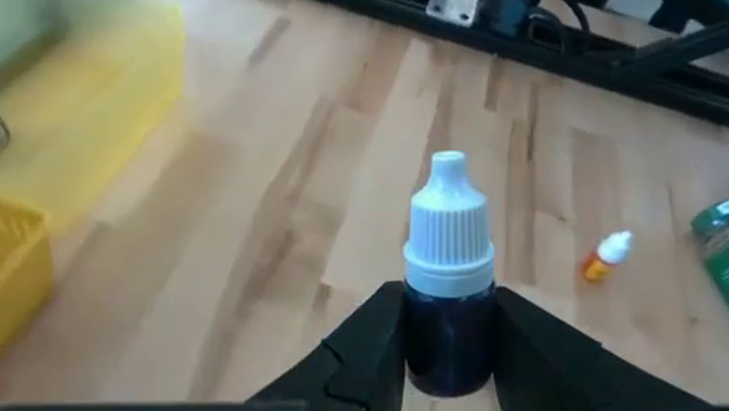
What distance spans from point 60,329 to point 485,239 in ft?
0.89

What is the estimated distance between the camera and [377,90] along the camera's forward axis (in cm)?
44.4

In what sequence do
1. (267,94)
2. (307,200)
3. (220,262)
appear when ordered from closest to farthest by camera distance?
(220,262)
(307,200)
(267,94)

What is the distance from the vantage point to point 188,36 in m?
0.45

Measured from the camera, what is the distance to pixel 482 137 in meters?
0.42

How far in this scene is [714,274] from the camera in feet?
1.16

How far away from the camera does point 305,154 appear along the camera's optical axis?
381 mm

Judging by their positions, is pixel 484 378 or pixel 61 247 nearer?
pixel 484 378

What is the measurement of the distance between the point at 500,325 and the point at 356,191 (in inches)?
10.96

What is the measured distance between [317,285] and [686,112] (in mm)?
448

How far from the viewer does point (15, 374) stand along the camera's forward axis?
25.6cm

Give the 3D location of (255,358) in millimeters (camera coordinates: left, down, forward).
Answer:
(62, 87, 276)

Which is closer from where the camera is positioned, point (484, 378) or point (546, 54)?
point (484, 378)

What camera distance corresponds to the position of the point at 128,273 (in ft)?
0.98

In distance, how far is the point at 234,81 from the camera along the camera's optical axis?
0.42 metres

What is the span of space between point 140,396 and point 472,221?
9.42 inches

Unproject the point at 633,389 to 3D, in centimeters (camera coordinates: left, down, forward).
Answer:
(-3.4, 2.4, 5.8)

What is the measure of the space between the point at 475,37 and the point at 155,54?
31.3cm

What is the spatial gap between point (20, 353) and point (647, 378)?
11.88 inches

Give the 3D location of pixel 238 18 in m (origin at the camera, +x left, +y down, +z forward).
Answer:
(0.120, -0.180, 0.479)

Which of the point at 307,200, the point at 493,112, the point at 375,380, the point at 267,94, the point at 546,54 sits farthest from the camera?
the point at 546,54

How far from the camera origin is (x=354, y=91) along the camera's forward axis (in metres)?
0.44
